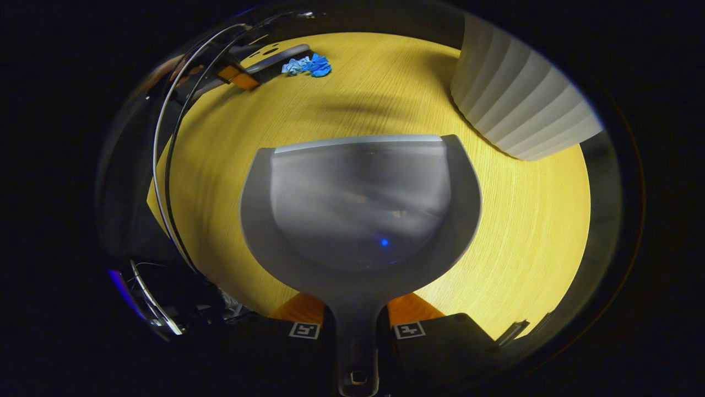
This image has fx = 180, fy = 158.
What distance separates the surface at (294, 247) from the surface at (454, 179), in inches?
6.4
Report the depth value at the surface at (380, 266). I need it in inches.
5.6
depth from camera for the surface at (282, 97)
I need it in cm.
20.8
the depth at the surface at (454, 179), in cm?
14.3
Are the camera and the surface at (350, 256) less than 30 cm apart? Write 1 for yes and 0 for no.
1
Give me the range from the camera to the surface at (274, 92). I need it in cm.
21.3
